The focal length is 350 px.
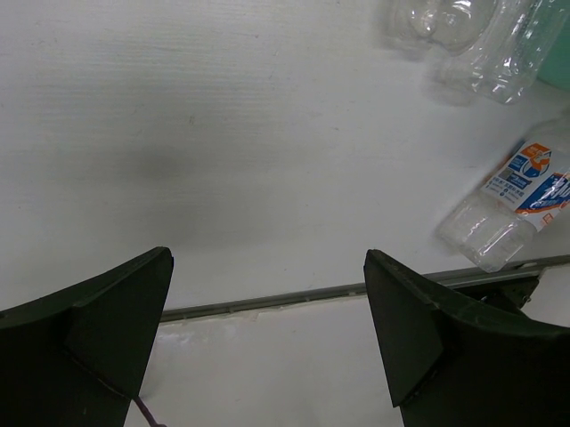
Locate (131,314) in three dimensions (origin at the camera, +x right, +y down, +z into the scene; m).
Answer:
(-0.047, 0.031, 0.112)

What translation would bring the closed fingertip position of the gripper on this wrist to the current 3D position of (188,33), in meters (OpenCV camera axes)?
(-0.056, -0.142, 0.087)

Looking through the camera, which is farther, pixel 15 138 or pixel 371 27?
pixel 371 27

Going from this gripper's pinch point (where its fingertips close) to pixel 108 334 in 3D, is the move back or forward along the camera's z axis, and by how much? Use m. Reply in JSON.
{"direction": "back", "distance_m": 0.052}

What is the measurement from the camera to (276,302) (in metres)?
0.410

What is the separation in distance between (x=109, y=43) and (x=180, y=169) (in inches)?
3.99

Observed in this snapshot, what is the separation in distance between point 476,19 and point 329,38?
3.97 inches

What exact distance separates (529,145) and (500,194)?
59mm

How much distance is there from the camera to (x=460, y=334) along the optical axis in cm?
7.1

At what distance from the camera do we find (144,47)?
0.234 metres

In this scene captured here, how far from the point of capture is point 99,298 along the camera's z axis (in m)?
0.093

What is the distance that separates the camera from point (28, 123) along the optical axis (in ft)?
0.781

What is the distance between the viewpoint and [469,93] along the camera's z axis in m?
0.329

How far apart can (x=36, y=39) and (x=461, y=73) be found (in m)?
0.315

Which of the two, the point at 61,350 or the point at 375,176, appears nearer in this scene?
the point at 61,350

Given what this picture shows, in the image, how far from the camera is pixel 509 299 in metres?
0.531

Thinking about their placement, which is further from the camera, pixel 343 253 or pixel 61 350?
pixel 343 253

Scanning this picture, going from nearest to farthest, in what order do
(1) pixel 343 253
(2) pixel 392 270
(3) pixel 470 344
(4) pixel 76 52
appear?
(3) pixel 470 344
(2) pixel 392 270
(4) pixel 76 52
(1) pixel 343 253

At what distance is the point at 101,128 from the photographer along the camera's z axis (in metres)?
0.253

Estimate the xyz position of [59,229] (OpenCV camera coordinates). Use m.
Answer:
(-0.180, 0.010, 0.285)

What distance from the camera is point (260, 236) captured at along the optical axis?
1.150 feet

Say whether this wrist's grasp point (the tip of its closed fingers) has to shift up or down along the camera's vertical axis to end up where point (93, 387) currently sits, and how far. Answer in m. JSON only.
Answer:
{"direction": "down", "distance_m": 0.028}

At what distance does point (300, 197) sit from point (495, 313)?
265 millimetres

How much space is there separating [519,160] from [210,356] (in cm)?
41.4

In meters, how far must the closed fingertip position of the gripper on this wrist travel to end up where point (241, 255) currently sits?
0.211

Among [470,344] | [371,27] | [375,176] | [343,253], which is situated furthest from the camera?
[343,253]

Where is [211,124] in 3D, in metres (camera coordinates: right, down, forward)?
(-0.052, -0.073, 0.275)
